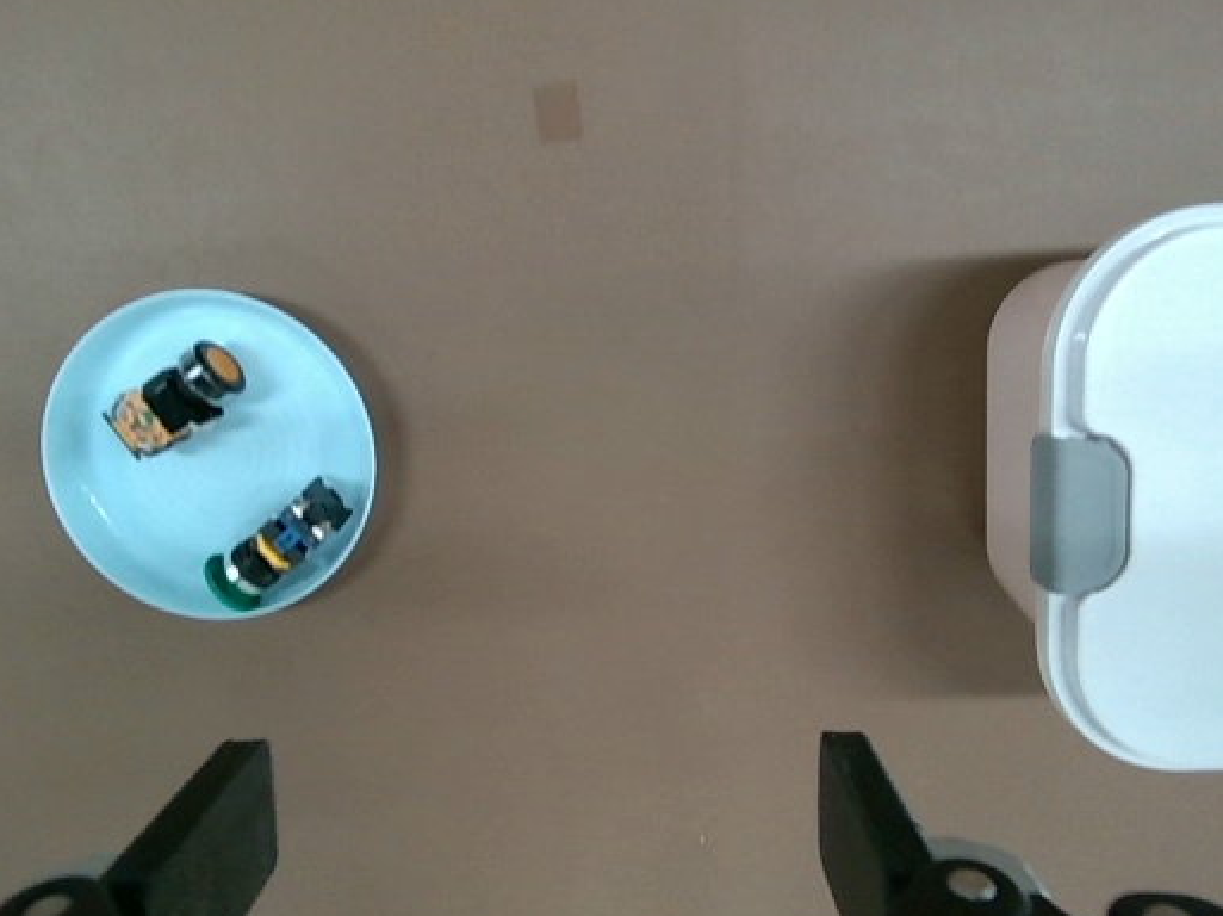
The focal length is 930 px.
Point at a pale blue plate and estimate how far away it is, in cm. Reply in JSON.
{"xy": [144, 518], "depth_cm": 52.7}
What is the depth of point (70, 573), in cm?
53.5
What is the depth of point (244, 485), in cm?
52.3
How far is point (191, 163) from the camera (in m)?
0.50
